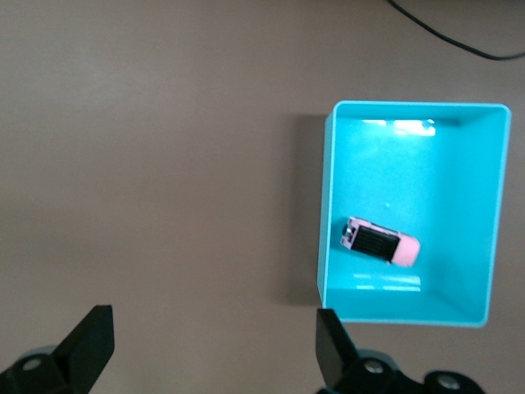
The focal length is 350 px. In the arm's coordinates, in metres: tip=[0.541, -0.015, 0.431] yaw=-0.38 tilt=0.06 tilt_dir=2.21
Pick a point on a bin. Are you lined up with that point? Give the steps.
Bin: at (324, 216)
Going straight down, the gripper lands at: (244, 202)
Error right in the image: about 0.127 m
Error up in the image: about -0.017 m
Image right, in the arm's axes = (cos(yaw), sin(yaw)) = (cos(-0.38), sin(-0.38)) = (0.929, -0.371)
Image up, in the arm's axes = (-sin(yaw), cos(yaw)) = (0.371, 0.929)
Move = error right * image right + error up * image up = 0.127 * (0.929, -0.371) + (-0.017) * (0.371, 0.929) = (0.112, -0.063) m
New position = tip + move = (0.541, -0.015) + (0.112, -0.063) = (0.653, -0.078) m
Distance to move = sqrt(0.112^2 + (-0.063)^2) = 0.129 m
Lined up (within 0.02 m)? 0.129 >= 0.02, so no
